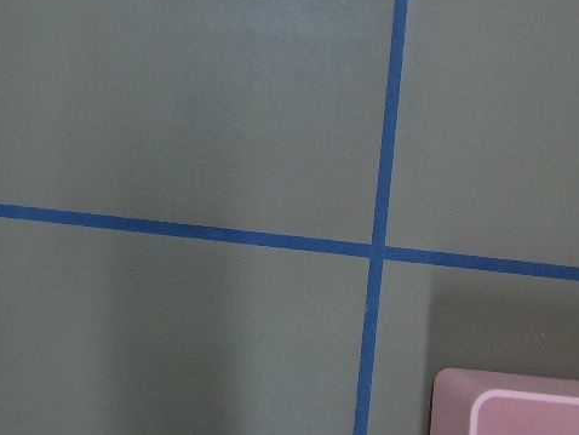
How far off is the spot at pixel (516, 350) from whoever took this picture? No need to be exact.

43 centimetres

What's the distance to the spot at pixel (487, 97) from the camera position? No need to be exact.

43 centimetres

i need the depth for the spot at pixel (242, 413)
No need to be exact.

42 centimetres

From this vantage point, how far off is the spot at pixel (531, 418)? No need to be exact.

42 centimetres

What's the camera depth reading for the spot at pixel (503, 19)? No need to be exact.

44 centimetres

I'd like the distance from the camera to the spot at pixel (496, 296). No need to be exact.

43 centimetres

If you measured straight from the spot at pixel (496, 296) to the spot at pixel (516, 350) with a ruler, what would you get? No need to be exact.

4 centimetres

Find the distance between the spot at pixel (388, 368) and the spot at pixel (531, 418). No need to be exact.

11 centimetres

